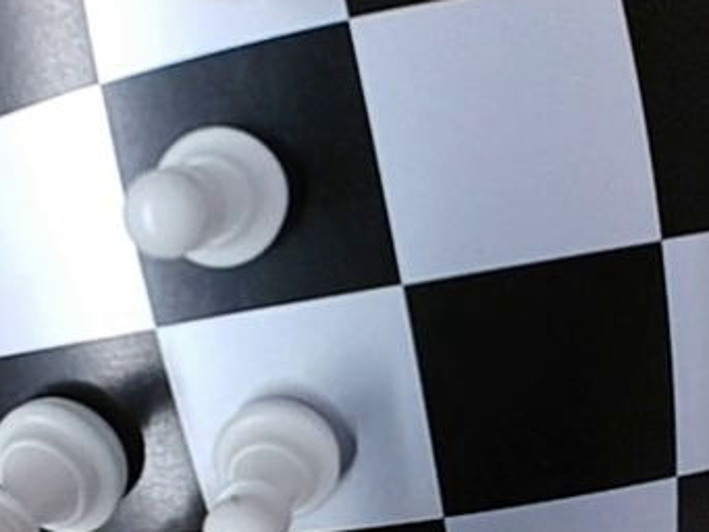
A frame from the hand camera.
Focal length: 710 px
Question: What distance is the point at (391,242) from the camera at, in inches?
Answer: 3.2in from the camera.

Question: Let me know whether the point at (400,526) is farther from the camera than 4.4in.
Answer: no

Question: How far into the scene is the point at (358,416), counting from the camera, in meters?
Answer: The camera is 0.086m from the point at (358,416).

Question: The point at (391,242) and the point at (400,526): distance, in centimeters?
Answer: approx 3.8cm

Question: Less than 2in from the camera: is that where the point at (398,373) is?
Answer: no

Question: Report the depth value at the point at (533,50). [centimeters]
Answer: It's roughly 7.6cm from the lens.

